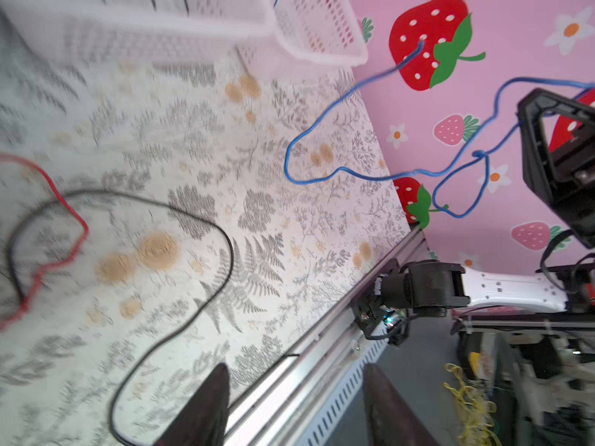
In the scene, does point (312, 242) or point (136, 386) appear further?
point (312, 242)

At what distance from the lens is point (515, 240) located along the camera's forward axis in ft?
1.95

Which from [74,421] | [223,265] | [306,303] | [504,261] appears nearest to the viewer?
[74,421]

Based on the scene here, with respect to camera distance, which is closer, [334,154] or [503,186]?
[334,154]

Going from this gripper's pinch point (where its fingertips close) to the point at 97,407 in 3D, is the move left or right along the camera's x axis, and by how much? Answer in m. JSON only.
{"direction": "left", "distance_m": 0.170}

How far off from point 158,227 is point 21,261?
10.4cm

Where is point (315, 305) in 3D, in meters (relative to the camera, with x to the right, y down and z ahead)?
(0.028, 0.124, 0.395)

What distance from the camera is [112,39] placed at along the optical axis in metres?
0.23

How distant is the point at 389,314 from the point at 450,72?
53.5cm

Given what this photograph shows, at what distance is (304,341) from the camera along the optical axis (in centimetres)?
36.3

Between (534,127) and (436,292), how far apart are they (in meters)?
0.28

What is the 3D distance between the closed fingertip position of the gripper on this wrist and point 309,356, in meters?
0.30

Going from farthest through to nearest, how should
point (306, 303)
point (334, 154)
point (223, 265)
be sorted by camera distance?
1. point (334, 154)
2. point (306, 303)
3. point (223, 265)

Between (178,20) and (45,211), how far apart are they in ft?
0.64

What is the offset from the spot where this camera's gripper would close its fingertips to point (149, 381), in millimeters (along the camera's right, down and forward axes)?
(-141, 87, 142)

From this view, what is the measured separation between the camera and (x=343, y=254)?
470mm

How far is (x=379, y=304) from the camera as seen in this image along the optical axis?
48.2cm

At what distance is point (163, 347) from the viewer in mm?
248

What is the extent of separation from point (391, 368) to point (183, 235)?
0.45 m

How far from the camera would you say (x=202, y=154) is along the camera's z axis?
329 mm

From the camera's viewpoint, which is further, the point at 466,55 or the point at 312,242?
the point at 466,55

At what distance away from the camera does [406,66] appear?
64.6 centimetres

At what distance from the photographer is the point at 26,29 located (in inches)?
7.91

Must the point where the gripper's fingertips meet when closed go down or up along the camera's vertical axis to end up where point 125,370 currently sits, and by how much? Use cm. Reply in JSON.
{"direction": "down", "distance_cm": 7.2}

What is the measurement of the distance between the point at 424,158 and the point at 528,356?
0.98m

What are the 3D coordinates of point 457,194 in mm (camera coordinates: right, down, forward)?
(413, -68, 648)

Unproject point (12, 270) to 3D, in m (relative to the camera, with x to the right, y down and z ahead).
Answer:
(-0.225, 0.035, 0.196)
